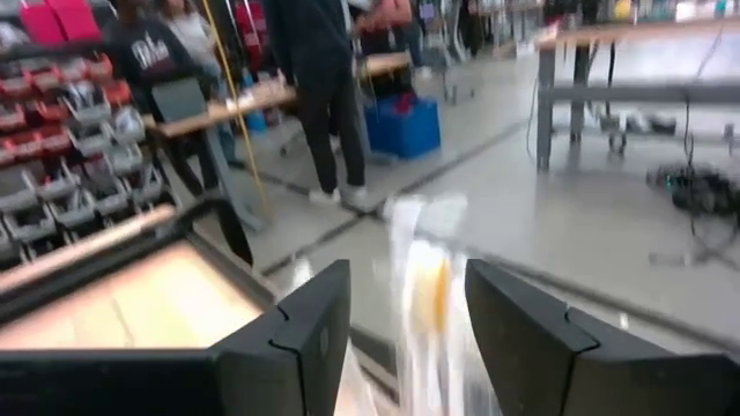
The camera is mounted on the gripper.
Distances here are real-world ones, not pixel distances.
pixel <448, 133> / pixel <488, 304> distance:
3.4 meters.
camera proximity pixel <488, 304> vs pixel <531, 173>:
Pixel <488, 304>.
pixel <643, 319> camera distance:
1.3 meters.
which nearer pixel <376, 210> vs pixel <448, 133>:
Pixel <376, 210>.
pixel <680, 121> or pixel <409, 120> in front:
Pixel <680, 121>.
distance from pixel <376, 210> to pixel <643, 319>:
1.4 meters.
